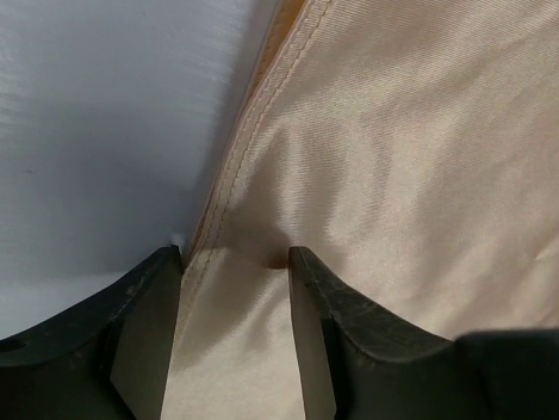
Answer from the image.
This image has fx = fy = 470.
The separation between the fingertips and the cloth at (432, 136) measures 7.5 cm.
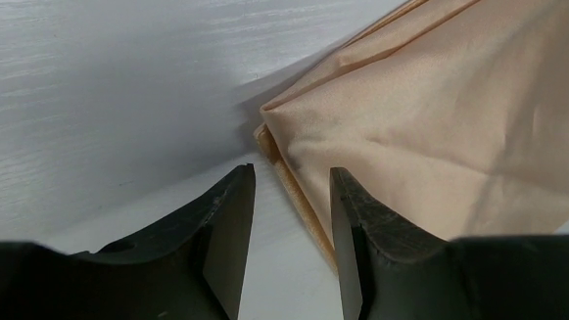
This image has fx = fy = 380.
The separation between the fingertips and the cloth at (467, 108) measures 12.2 cm.
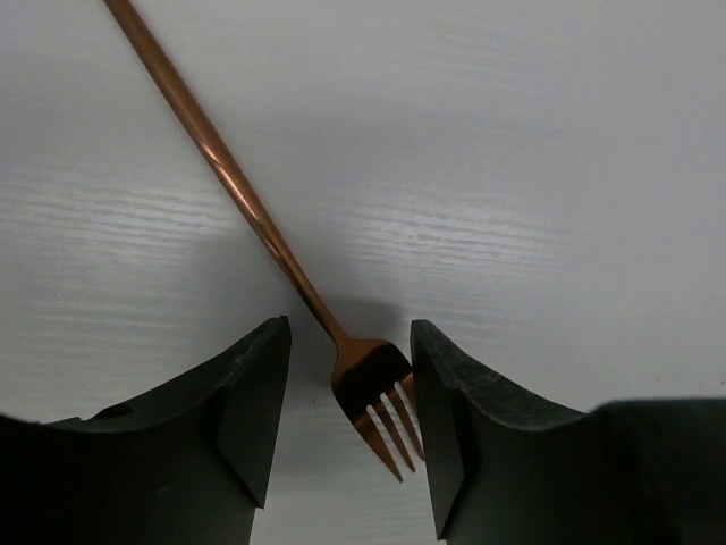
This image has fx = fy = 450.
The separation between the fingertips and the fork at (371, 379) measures 1.9 cm.
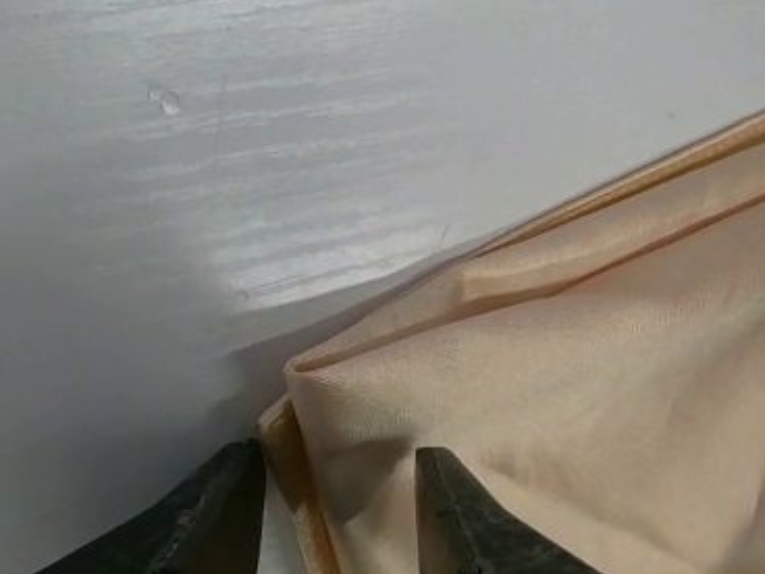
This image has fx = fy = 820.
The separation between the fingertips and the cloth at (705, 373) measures 11.4 cm.
